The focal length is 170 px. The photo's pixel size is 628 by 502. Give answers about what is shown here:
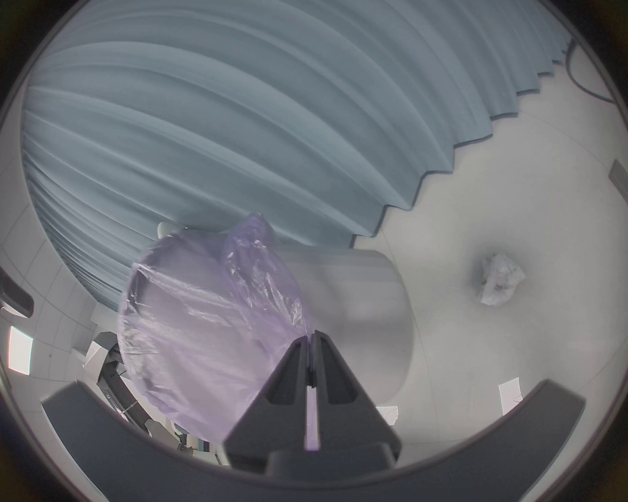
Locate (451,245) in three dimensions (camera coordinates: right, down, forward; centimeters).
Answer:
(41.1, -1.8, 41.9)

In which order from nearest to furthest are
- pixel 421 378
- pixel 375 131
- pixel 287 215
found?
pixel 421 378, pixel 375 131, pixel 287 215

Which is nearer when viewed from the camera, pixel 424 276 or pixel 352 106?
pixel 352 106

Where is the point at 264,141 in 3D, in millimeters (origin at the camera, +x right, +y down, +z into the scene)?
(-142, -318, 430)

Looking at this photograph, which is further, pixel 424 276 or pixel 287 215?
pixel 287 215

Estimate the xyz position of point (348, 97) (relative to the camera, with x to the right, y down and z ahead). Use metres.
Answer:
(0.096, -0.427, 0.366)

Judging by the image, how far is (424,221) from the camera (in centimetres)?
53.3

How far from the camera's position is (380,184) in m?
0.53

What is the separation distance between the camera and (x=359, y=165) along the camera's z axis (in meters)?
0.50

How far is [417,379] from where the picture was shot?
34.4 cm

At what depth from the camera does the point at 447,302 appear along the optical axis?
1.216ft

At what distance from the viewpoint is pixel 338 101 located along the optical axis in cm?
35.9

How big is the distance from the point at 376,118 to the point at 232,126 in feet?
1.40

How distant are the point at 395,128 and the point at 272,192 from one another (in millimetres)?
475

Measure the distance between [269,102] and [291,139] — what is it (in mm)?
126

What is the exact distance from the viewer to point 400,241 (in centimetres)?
59.3

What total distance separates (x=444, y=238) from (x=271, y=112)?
642mm

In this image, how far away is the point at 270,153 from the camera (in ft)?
1.46

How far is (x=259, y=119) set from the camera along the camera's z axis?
1.332 feet

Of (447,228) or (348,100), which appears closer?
(348,100)

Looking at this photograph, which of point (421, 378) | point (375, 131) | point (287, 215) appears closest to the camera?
point (421, 378)

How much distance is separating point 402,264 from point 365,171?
338 mm

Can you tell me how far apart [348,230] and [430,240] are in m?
0.36
